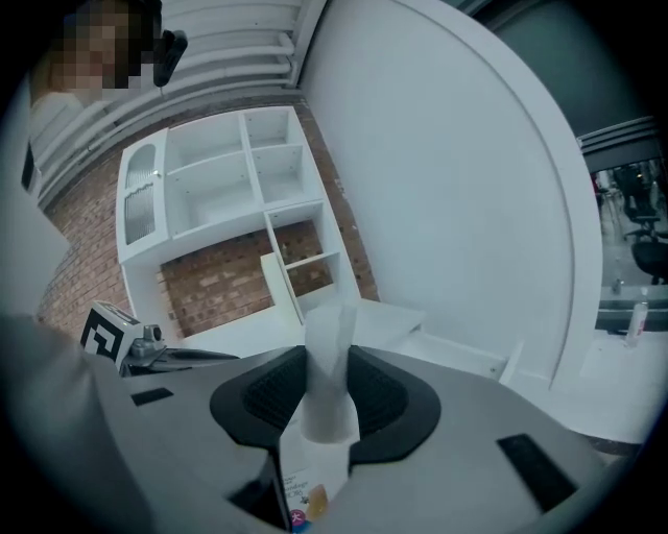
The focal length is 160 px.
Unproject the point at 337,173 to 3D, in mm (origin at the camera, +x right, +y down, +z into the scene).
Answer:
(36, -668, 1016)

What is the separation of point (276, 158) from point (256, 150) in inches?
4.89

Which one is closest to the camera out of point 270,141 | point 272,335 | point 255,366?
point 255,366

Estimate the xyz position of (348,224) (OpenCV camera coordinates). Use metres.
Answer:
(0.108, -0.303, 1.071)

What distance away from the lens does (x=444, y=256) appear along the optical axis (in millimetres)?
563

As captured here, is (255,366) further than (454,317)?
No

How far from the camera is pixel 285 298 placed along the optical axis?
1.989 feet

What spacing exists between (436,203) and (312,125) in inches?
45.21

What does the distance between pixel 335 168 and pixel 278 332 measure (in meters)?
1.097

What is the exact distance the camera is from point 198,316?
28.24 inches

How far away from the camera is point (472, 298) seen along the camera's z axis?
494mm

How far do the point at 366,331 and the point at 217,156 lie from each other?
93.1 cm

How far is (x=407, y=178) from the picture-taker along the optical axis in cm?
58.6

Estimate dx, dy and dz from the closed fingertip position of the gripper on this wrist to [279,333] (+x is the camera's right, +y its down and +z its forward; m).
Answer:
(-0.216, 0.219, 0.508)

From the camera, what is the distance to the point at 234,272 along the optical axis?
0.807 meters

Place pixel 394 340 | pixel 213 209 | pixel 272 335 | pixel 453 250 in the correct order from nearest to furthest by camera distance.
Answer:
pixel 394 340 < pixel 453 250 < pixel 272 335 < pixel 213 209

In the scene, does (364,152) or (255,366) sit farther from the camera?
(364,152)

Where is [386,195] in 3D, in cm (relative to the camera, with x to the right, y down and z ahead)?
(26.8, -36.1, 72.0)

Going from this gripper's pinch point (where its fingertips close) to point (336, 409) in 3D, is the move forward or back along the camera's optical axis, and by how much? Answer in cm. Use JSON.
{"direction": "back", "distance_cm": 2.0}

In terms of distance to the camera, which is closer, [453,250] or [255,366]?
[255,366]

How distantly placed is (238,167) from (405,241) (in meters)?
0.914

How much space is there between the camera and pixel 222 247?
78.6cm

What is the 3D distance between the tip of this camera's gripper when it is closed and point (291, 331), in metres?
0.558

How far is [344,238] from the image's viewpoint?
1062 mm

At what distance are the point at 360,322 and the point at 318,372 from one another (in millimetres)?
441

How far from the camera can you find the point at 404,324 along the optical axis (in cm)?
40.4

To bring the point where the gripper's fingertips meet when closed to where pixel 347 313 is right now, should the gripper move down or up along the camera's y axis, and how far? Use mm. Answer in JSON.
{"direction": "up", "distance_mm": 22}
